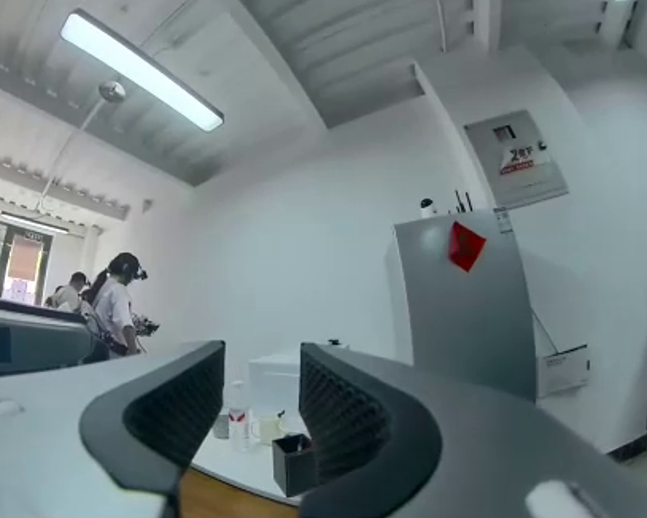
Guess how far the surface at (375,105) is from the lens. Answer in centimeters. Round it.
about 176 centimeters
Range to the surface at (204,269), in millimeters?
about 2116 millimeters
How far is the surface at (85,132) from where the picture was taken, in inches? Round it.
about 49 inches
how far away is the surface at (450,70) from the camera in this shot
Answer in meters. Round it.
about 1.32 meters
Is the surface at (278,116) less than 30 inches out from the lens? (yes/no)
no
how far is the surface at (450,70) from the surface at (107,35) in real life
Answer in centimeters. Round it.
about 205 centimeters
